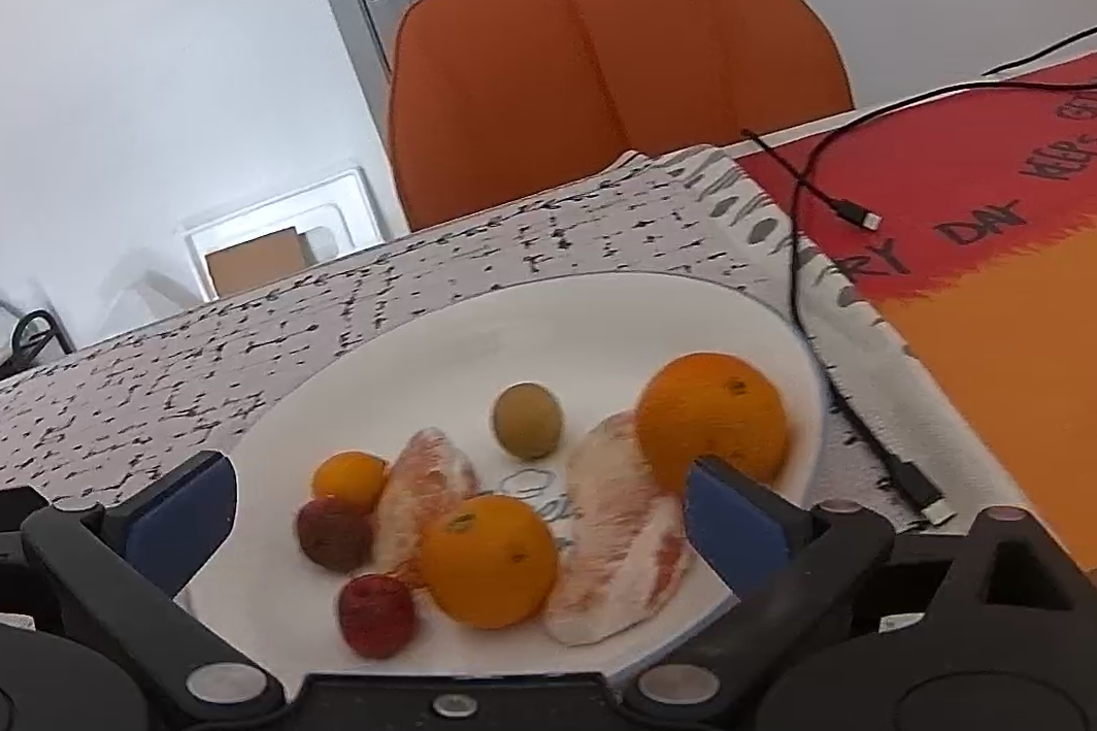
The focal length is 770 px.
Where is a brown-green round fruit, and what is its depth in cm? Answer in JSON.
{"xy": [527, 418], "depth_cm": 26.4}
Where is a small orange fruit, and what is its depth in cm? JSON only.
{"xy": [356, 478], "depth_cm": 26.5}
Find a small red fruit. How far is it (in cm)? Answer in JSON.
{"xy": [378, 604], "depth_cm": 20.4}
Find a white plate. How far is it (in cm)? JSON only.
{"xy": [590, 338], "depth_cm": 29.6}
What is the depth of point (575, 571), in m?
0.197
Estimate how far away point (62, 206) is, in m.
1.789
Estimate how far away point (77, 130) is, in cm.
172.0
